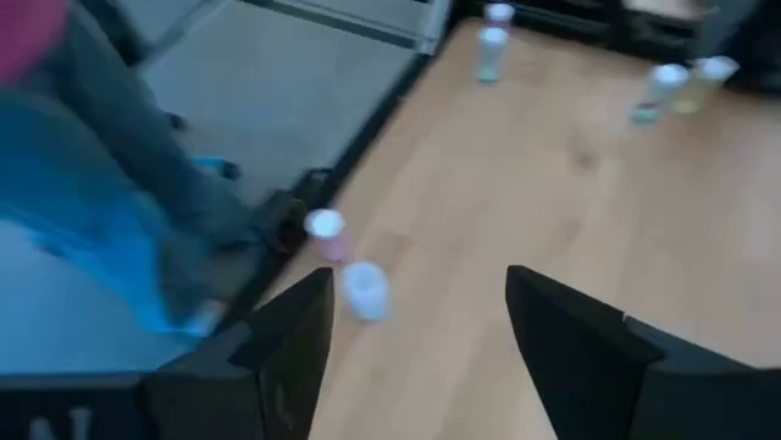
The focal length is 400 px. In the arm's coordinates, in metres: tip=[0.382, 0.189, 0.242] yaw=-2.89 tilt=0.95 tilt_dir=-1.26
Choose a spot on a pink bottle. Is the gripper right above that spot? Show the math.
Pink bottle: at (327, 232)
Going straight down, the gripper lands at: (425, 418)
Gap right in the picture ≈ -0.076 m
Gap up in the picture ≈ 0.134 m
Picture right, in the arm's axes = (cos(yaw), sin(yaw)) = (cos(-2.89), sin(-2.89)) = (-0.969, -0.249)
Picture up, in the arm's axes = (-sin(yaw), cos(yaw)) = (0.249, -0.969)
Move = gap right * picture right + gap up * picture up = -0.076 * (-0.969, -0.249) + 0.134 * (0.249, -0.969) = (0.107, -0.111) m
New position = tip + move = (0.382, 0.189) + (0.107, -0.111) = (0.489, 0.078) m
Distance to move = sqrt(0.107^2 + (-0.111)^2) = 0.154 m
Lined up (within 0.02 m)? 0.154 >= 0.02, so no
